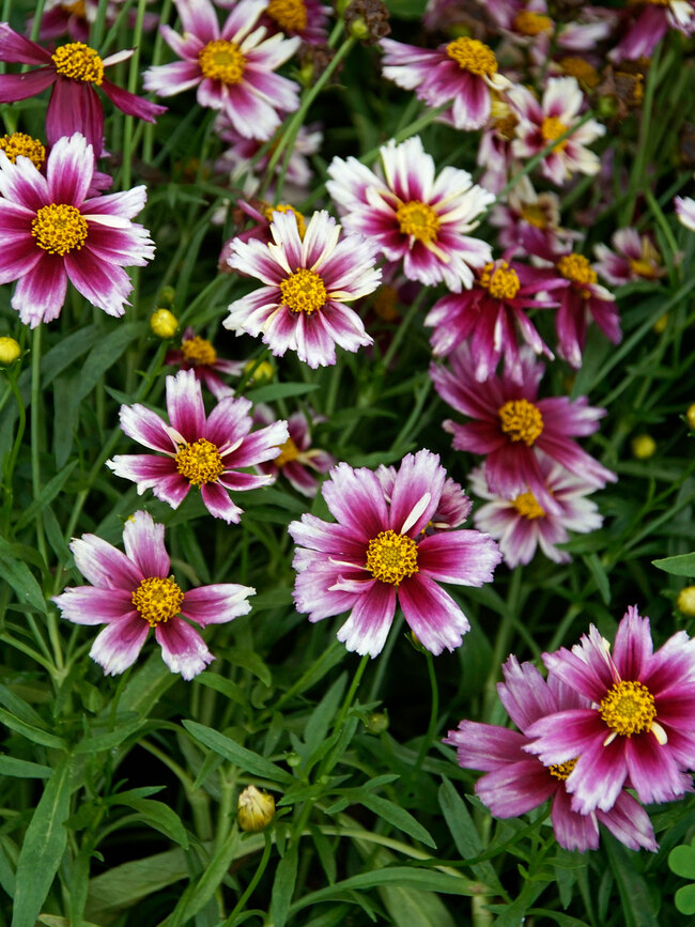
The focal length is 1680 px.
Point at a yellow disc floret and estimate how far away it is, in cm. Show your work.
Location: (628, 708)
Edge pixels: (599, 706), (655, 711)
Span in the image = √((655 - 599)² + (711 - 706)²) = 56 px
Physical span ≈ 1.3 cm
Depth = focal length · physical span / span in the image = 1680 · 1.3 / 56 = 39.0 cm
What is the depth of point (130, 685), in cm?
43.4
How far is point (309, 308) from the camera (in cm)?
42.7
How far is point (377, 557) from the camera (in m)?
0.395
